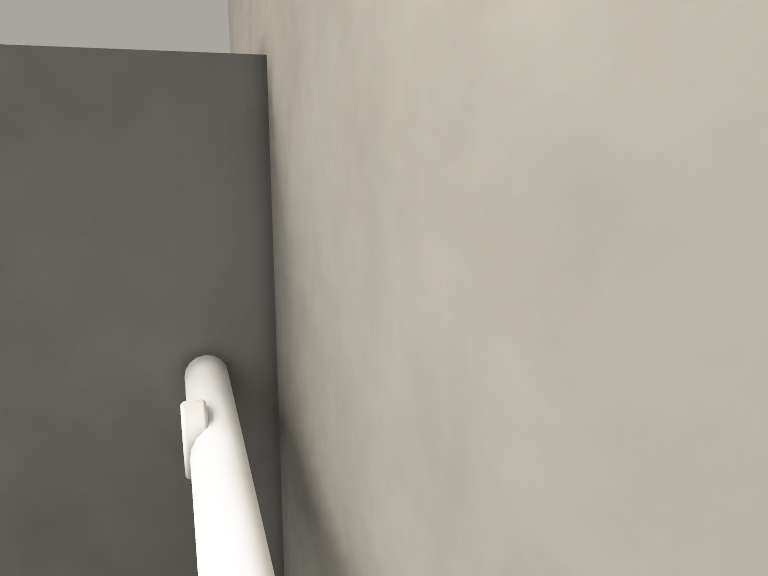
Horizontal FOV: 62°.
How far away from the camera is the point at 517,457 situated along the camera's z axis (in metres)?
0.333

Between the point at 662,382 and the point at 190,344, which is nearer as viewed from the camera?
the point at 662,382

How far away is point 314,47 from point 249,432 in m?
0.758

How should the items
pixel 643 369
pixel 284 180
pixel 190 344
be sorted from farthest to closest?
pixel 190 344 > pixel 284 180 > pixel 643 369

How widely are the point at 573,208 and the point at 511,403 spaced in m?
0.116

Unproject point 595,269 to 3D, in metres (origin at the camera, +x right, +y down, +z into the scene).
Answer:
(0.086, -0.008, 0.259)

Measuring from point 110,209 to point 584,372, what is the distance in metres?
0.932

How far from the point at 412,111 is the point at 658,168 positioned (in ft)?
0.801

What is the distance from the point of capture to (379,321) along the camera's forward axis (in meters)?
0.549

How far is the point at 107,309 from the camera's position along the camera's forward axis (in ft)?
3.486

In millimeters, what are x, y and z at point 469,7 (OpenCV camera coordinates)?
(47, -154, 347)

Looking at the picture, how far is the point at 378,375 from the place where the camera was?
56.4cm

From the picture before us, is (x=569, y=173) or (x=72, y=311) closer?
(x=569, y=173)

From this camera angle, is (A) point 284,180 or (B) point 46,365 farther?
(B) point 46,365

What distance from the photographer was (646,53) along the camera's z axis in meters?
0.223

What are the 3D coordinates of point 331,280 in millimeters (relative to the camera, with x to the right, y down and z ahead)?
(-59, -8, 711)

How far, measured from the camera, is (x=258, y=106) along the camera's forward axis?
105.1cm

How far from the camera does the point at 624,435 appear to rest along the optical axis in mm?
249

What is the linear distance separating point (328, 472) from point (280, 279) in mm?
378

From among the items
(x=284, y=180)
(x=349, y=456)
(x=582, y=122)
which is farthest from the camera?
(x=284, y=180)

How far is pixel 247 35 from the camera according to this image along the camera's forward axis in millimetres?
1244

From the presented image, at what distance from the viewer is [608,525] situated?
0.263m

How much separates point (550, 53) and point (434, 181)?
0.143m
